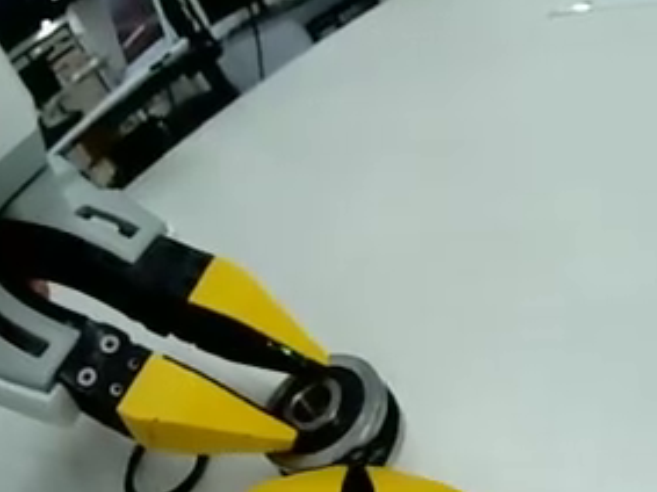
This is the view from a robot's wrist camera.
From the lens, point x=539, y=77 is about 28.4 cm away.
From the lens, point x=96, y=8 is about 426.0 cm away.
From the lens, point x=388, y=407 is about 13.6 cm away.
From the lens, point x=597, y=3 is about 35.0 cm away.
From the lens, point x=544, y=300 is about 15.2 cm away.
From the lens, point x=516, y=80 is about 29.8 cm away.
